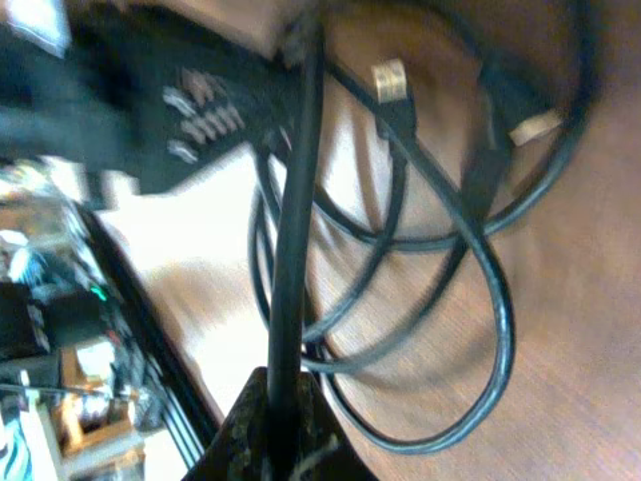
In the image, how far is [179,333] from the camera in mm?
401

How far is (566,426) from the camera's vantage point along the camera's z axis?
0.505 ft

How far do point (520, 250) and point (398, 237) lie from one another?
0.05m

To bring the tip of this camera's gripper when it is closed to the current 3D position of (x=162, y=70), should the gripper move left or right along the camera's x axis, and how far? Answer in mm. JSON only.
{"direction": "left", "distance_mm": 47}

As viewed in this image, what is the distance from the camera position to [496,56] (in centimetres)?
15.1

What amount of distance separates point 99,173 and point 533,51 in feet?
0.50

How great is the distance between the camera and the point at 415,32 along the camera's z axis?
17.2cm

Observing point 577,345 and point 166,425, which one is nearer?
point 577,345

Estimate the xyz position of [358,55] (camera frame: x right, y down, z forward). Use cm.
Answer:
(1.7, -8.3, 19.4)

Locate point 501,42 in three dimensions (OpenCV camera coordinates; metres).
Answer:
(0.060, -0.067, 0.149)

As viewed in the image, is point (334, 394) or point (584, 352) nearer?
point (584, 352)

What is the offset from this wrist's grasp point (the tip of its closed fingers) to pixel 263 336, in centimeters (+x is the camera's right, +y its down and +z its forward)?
(-3.1, 3.0, 19.5)

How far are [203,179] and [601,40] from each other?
252 millimetres

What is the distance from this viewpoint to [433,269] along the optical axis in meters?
0.18

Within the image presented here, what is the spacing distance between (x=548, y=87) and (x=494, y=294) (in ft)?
0.23

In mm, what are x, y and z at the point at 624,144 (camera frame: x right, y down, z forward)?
(87, -27, 130)

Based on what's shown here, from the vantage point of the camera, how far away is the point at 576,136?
5.45 inches

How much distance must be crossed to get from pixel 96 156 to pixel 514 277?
155 millimetres

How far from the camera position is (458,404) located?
18.5cm

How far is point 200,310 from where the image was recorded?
357mm

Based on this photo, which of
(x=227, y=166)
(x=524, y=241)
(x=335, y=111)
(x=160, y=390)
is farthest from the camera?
(x=160, y=390)

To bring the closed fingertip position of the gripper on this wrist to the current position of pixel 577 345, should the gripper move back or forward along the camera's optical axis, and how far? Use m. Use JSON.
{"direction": "forward", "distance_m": 0.053}

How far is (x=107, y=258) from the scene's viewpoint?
50.6cm

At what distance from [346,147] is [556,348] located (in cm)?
11.9

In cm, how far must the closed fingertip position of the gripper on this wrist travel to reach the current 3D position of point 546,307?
10.3

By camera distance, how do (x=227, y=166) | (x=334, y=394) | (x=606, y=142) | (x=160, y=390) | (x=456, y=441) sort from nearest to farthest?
1. (x=606, y=142)
2. (x=456, y=441)
3. (x=334, y=394)
4. (x=227, y=166)
5. (x=160, y=390)

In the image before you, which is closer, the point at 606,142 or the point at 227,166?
the point at 606,142
